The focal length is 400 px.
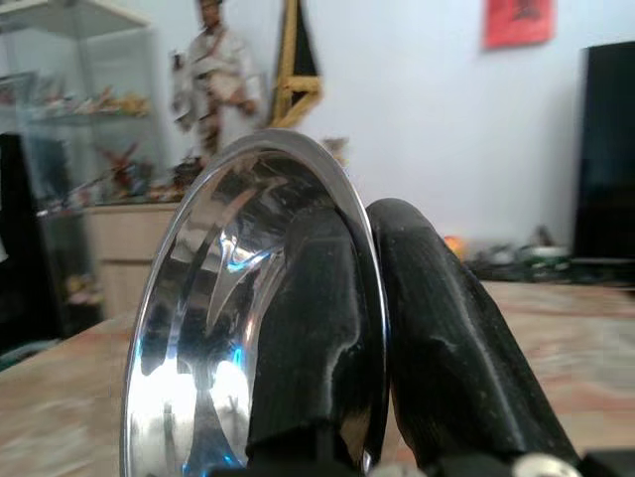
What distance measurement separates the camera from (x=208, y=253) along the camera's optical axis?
0.170 meters

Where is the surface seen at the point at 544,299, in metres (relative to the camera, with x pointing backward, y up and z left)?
(-0.785, -0.135, -0.458)

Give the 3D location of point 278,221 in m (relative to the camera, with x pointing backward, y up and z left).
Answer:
(-0.149, 0.004, 0.014)

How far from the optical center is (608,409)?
38.6cm

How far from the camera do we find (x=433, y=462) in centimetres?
7.3

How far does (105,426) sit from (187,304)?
0.331 metres

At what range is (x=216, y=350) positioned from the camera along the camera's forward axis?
0.556ft

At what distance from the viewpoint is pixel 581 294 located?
0.799m

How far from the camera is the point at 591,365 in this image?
46.3 centimetres

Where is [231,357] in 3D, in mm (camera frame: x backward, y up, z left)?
(-167, -53, 35)

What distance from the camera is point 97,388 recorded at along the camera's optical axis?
1.589ft

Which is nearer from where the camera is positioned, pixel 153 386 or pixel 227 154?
pixel 227 154

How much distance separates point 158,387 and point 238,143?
10.8cm

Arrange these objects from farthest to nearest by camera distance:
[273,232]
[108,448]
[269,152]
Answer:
[108,448] → [273,232] → [269,152]

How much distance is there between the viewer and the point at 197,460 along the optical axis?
15.4 cm

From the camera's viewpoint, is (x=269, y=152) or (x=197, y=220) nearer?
(x=269, y=152)

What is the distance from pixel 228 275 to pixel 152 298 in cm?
3.4

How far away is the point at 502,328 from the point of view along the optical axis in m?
0.072

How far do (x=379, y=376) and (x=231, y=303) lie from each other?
0.111m

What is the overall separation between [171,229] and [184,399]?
7.1cm

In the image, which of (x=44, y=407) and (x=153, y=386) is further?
(x=44, y=407)

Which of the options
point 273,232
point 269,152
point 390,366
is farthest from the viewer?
point 273,232

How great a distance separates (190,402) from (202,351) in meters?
0.021
